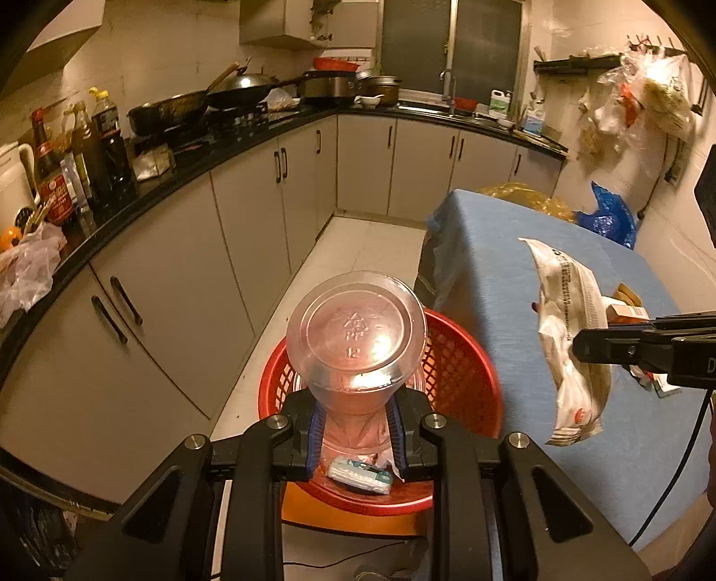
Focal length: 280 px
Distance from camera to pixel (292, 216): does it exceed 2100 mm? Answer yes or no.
No.
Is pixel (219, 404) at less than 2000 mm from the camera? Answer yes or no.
Yes.
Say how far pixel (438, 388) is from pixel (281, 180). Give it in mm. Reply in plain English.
The segment joining pixel (438, 388) and pixel (281, 180) has a length of 948 mm.
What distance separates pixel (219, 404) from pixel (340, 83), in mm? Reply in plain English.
A straight line from pixel (219, 404) to pixel (340, 83) would be 1668 mm long.
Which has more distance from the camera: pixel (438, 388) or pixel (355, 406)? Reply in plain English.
Of pixel (355, 406) and pixel (438, 388), the camera is farther from pixel (438, 388).
